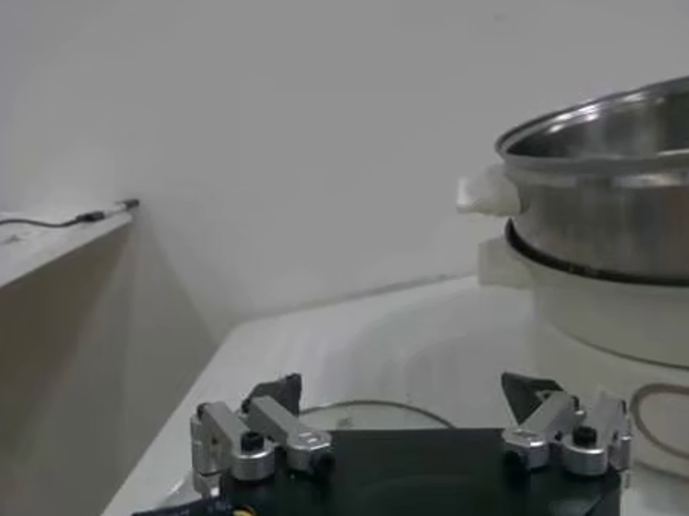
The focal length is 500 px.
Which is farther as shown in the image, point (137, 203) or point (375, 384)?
point (137, 203)

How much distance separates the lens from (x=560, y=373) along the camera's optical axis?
0.367 m

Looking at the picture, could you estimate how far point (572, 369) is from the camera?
13.69 inches

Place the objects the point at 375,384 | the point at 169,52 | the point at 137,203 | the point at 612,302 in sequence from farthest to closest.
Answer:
the point at 137,203
the point at 169,52
the point at 375,384
the point at 612,302

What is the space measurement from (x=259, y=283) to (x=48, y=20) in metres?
0.445

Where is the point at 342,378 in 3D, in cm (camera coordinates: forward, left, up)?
(54.9, 0.2, -13.2)

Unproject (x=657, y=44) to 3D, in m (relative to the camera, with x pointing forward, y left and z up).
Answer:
(0.586, -0.382, 0.260)

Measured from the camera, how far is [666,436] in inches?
11.58

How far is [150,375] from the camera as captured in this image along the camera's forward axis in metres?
0.844

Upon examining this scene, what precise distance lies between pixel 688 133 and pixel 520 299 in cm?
25.3

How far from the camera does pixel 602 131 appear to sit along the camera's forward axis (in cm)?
44.8

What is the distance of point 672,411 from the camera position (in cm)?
28.7

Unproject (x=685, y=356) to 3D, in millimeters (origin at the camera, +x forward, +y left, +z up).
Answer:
(272, -195, -57)

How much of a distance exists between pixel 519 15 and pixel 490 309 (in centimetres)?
36.0

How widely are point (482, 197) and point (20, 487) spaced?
1.046 meters

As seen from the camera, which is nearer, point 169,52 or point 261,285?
point 169,52

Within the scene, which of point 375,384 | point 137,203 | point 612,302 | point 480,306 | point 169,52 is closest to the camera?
point 612,302

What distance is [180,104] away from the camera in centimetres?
69.3

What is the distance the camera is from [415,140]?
2.184ft

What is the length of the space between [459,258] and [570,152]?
28.4 cm

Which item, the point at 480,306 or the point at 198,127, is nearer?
the point at 480,306

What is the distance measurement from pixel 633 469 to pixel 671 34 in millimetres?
526

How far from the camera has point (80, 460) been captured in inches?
36.31
